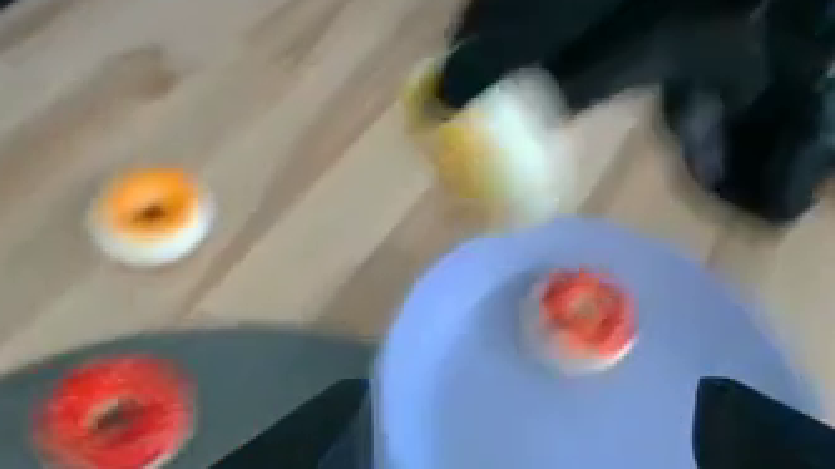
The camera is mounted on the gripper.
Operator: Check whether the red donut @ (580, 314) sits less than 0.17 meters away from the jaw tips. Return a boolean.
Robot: False
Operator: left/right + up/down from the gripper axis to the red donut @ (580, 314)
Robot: 0.035 meters to the right, 0.084 meters down
